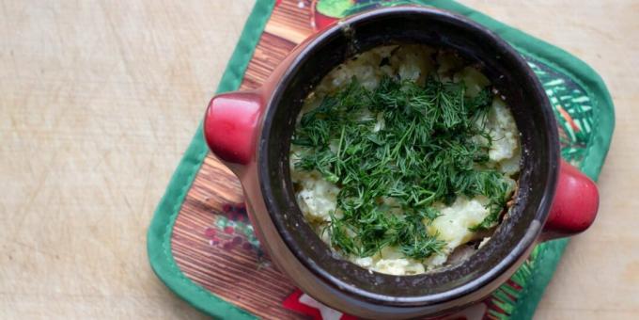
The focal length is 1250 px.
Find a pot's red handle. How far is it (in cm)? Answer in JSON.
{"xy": [571, 204], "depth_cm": 51.4}
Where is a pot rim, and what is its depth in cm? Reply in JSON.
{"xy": [495, 268], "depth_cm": 48.9}
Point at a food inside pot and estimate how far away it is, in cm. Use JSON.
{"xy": [405, 159], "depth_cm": 52.5}
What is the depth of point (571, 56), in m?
0.594
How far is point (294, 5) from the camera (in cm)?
59.4
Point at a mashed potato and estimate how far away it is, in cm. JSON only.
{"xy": [452, 213], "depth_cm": 52.5}
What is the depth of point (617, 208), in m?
0.601
